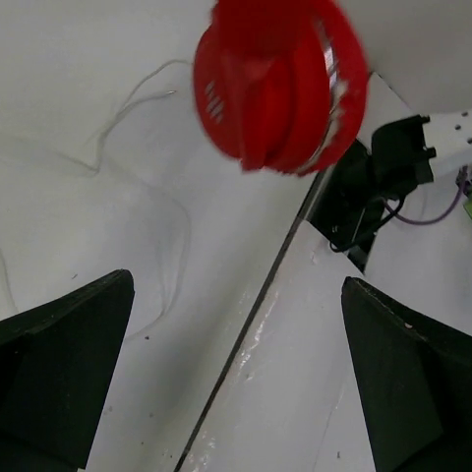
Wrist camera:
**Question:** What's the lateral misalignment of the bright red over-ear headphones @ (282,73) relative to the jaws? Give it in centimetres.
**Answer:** 1.7 to the right

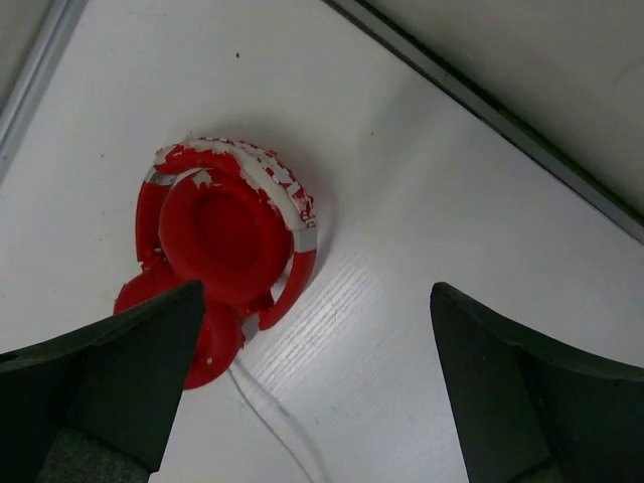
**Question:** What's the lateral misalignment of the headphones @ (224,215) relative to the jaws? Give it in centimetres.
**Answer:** 6.3 to the left

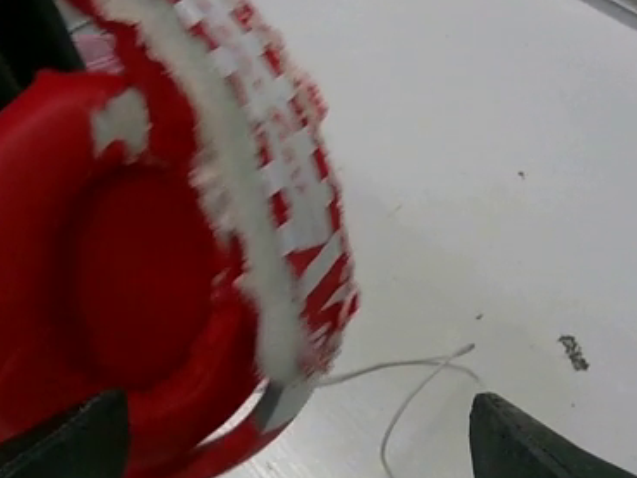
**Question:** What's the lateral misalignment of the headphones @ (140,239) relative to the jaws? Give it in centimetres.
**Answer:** 3.4 to the left

